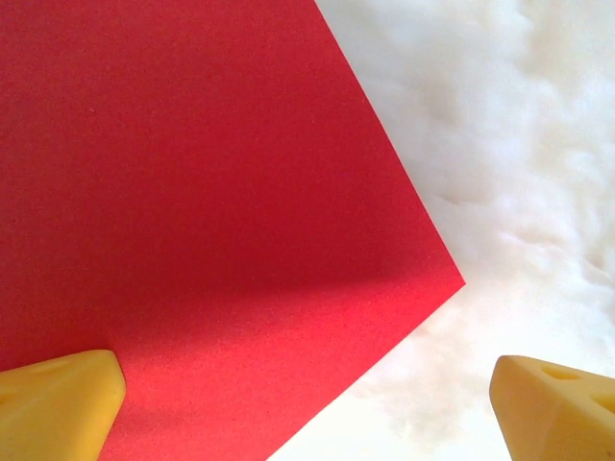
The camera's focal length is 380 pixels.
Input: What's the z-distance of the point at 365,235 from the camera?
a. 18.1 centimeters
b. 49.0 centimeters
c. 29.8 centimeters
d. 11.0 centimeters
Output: d.
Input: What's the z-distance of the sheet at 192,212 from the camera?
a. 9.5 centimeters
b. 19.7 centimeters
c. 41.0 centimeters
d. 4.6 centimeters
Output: a.
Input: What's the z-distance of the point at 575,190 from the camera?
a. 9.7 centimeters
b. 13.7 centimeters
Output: b.
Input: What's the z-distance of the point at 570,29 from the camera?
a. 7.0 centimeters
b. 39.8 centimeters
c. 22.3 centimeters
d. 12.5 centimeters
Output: d.
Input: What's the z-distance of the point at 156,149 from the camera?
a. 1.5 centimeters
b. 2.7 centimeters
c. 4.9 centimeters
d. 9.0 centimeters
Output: d.
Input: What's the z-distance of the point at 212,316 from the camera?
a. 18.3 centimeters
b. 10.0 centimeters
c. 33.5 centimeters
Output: b.
